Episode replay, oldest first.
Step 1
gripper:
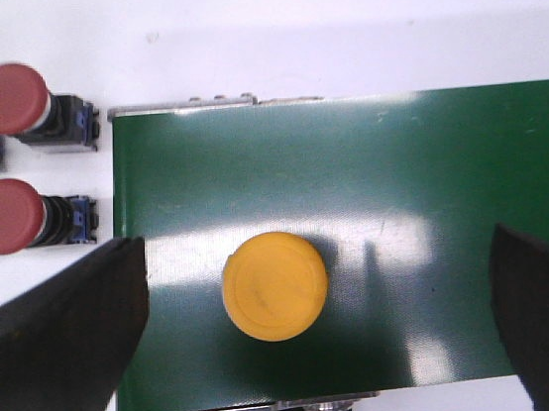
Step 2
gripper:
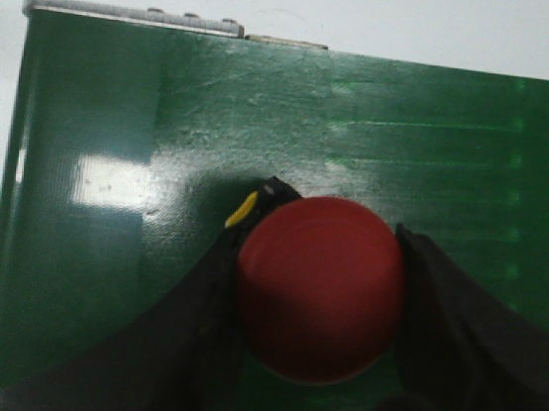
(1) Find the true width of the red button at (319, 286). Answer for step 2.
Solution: 0.037 metres
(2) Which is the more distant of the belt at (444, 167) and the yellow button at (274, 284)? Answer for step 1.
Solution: The belt
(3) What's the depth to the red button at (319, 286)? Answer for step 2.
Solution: 0.103 metres
